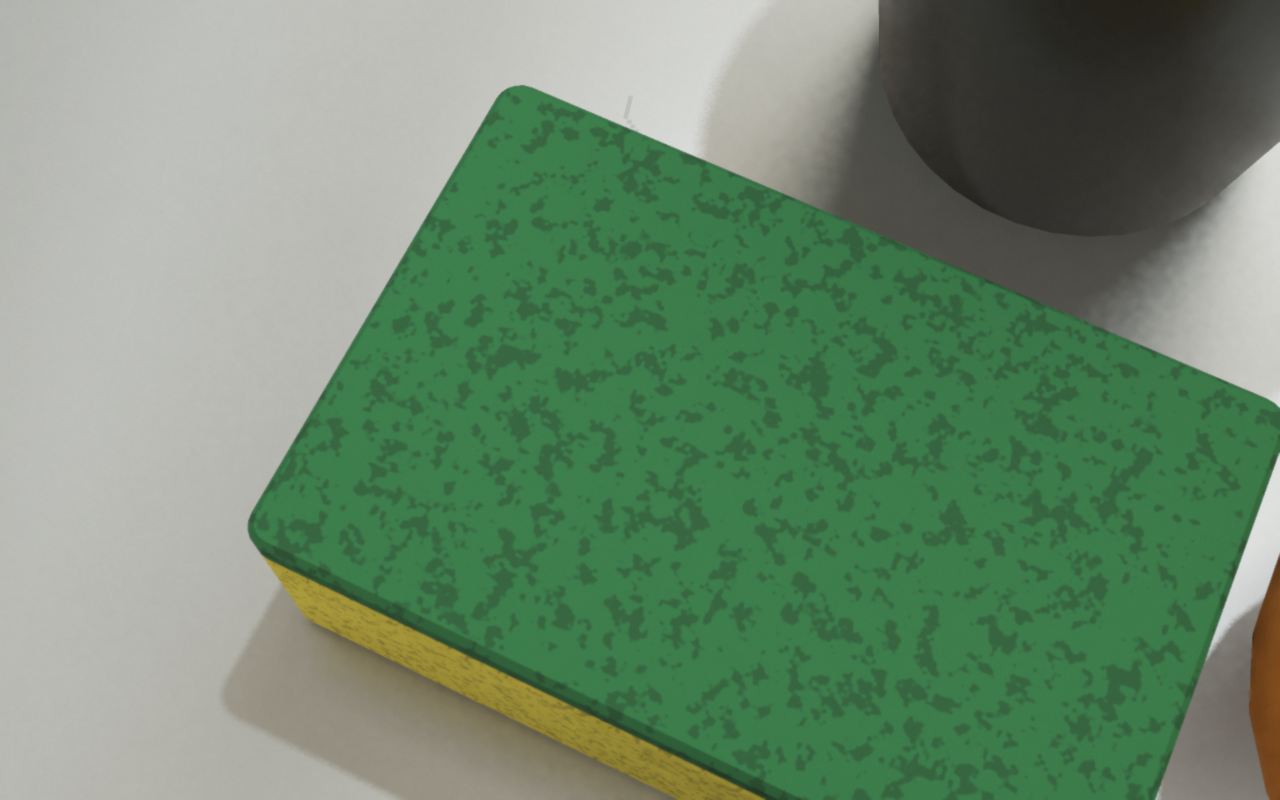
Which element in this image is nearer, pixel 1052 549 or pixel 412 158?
pixel 1052 549

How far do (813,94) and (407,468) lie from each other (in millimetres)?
102

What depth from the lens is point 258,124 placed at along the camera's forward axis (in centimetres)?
26.7

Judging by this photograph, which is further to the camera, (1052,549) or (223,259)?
(223,259)

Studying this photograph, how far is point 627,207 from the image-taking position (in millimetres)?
219

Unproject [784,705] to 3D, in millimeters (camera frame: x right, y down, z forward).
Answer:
(17, 35, 196)

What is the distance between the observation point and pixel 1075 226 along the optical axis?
0.26 m

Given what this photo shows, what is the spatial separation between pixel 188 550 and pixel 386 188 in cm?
6.4

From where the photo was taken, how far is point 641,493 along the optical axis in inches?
8.07

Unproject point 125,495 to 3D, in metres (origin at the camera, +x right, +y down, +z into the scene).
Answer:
(-0.074, 0.014, 0.244)

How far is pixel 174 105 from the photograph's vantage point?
26.8 centimetres

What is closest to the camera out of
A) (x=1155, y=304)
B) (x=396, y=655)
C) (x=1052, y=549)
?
(x=1052, y=549)

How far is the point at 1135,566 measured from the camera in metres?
0.20

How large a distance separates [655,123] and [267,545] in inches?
3.98

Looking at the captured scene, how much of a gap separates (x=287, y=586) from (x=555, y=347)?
4.7 centimetres

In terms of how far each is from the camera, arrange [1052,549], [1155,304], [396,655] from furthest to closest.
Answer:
[1155,304]
[396,655]
[1052,549]

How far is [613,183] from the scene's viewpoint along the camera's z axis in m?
0.22

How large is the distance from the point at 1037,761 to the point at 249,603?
111 millimetres

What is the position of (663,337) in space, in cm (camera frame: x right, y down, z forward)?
(0.3, -0.8, 21.3)

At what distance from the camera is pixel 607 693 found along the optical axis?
0.20 m

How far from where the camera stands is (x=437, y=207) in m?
0.22

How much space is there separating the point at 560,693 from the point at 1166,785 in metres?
0.09
